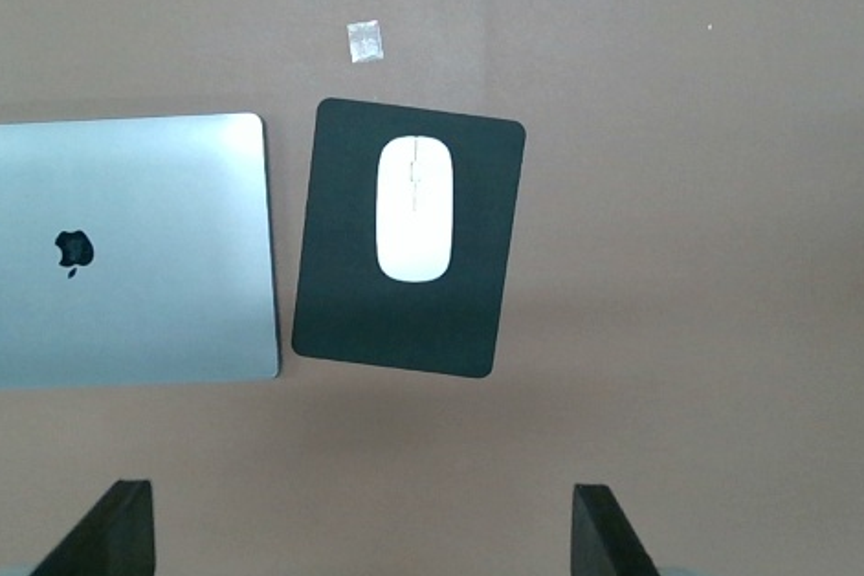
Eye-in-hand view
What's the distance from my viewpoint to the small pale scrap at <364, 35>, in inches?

21.5 in.

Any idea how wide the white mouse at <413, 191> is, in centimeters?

That'd be about 5.9 cm.

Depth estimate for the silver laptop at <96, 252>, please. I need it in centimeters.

It's about 55.6 cm away.

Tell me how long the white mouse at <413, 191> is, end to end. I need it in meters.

Around 0.114 m long.

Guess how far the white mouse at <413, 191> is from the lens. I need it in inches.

21.9 in or so.

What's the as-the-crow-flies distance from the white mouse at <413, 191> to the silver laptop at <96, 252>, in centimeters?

Somewhere around 25.3 cm.

